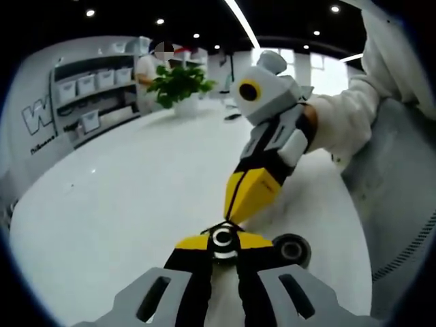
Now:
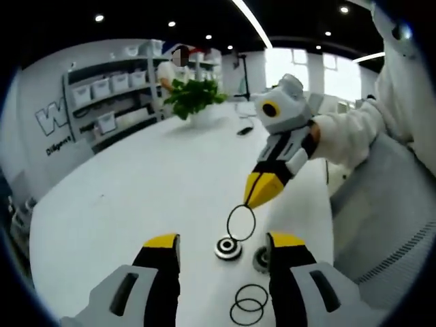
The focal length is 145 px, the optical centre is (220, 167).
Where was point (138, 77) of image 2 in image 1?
[124, 74]
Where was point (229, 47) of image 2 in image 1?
[217, 46]
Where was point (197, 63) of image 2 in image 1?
[183, 61]
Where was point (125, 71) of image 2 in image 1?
[111, 68]
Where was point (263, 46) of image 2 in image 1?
[250, 46]
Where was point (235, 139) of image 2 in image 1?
[222, 126]
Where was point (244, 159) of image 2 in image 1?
[235, 140]
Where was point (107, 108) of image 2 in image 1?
[91, 106]
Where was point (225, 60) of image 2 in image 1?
[212, 60]
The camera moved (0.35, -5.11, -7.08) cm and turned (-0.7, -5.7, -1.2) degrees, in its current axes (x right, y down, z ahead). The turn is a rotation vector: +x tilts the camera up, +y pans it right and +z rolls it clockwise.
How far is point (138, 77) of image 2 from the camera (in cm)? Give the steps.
In image 1: (124, 74)
Lens distortion: too large to triangulate
Depth ≈ 166.1 cm
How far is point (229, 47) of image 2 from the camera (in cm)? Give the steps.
In image 1: (217, 46)
Lens distortion: too large to triangulate
Depth ≈ 391.2 cm
